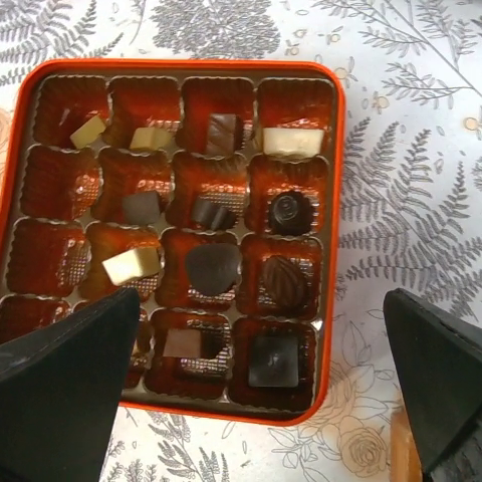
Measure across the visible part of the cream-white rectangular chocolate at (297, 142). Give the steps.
Actual size ≈ 3.3 cm
Endpoints: (263, 141), (320, 143)
Size in pixels = √((320 − 263)² + (143 − 141)²) = 57 px
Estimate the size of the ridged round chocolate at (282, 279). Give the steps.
Actual size ≈ 3.3 cm
Endpoints: (268, 259), (302, 307)
Size in pixels = √((302 − 268)² + (307 − 259)²) = 59 px
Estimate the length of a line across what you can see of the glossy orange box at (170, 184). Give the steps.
Actual size ≈ 18.5 cm
Endpoints: (144, 408), (185, 60)
Size in pixels = √((185 − 144)² + (408 − 60)²) = 350 px
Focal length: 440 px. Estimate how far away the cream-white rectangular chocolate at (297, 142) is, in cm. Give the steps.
Distance = focal length × actual size / size in pixels = 440 × 3.3 / 57 = 25.5 cm
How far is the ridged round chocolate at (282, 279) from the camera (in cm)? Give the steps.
Distance = focal length × actual size / size in pixels = 440 × 3.3 / 59 = 24.6 cm
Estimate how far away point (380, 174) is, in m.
0.27
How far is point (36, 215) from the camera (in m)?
0.26
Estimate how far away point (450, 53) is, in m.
0.28
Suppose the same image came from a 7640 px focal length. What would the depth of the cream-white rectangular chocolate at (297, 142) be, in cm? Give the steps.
Distance = focal length × actual size / size in pixels = 7640 × 3.3 / 57 = 442.3 cm
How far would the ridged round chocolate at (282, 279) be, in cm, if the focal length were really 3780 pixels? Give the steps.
Distance = focal length × actual size / size in pixels = 3780 × 3.3 / 59 = 211.4 cm
